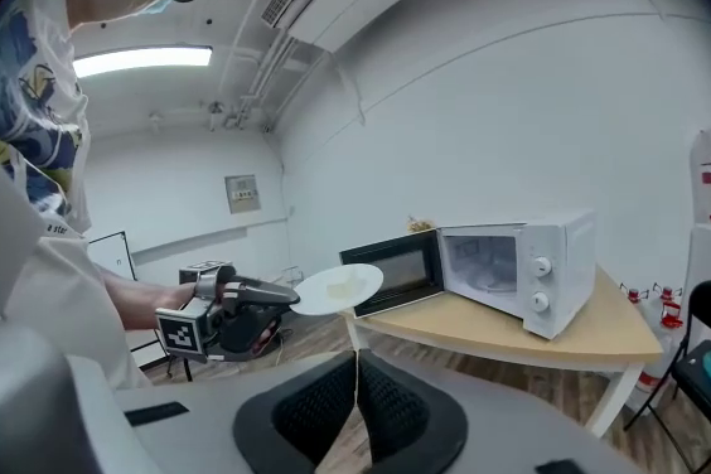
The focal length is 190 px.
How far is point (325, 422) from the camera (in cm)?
7.4
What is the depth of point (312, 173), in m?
2.21
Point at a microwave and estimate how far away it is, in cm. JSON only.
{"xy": [522, 267], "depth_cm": 35.4}
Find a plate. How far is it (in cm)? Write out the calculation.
Location: (339, 289)
Endpoints: (297, 302), (382, 274)
Span in the image = sqrt((382 - 297)^2 + (302 - 274)^2) = 89 px
Actual span ≈ 13.1 cm
Depth = focal length * actual span / span in the image = 190 * 13.1 / 89 = 28.0 cm
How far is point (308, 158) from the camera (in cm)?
222.4
